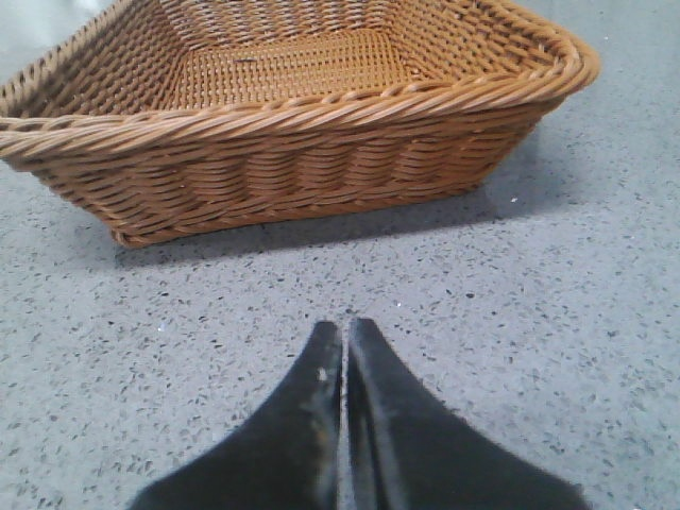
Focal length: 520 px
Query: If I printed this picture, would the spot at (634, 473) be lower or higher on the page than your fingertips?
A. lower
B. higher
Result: A
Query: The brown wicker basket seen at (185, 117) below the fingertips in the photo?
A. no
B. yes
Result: A
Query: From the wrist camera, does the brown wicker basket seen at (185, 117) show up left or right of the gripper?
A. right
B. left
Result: B
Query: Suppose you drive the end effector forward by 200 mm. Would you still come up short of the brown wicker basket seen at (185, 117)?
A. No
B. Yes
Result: A
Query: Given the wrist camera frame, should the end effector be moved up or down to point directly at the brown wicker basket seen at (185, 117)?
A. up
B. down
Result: A
